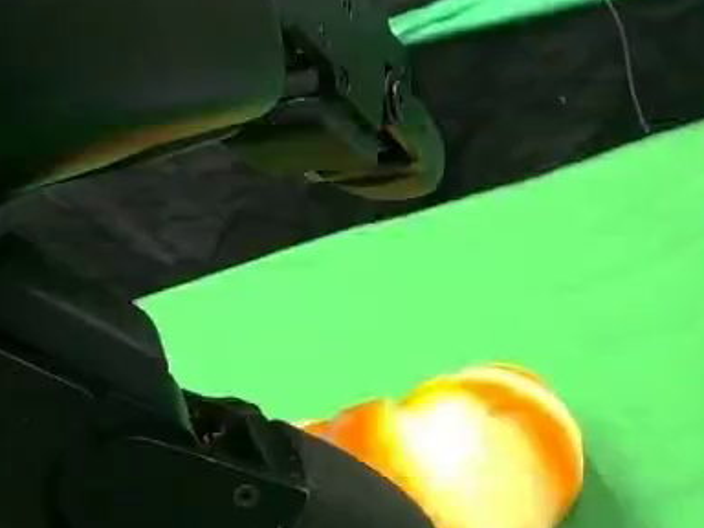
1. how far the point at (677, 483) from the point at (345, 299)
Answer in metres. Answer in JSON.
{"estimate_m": 0.230}
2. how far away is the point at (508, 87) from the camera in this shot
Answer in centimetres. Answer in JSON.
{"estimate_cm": 76.0}
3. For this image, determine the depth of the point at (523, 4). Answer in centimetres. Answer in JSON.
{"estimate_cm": 74.7}
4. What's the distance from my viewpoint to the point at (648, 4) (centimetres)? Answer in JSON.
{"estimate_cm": 72.9}
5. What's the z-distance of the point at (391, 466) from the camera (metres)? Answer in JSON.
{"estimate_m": 0.167}
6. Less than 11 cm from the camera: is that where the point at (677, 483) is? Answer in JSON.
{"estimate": false}
